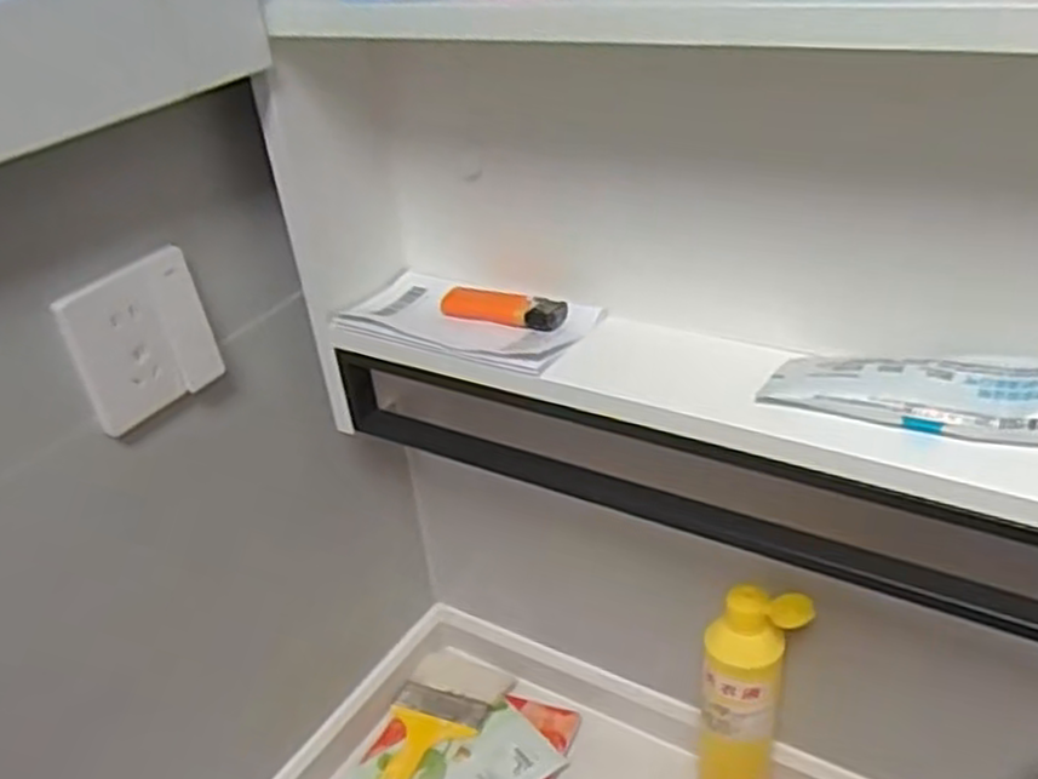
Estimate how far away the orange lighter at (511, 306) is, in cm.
58.4
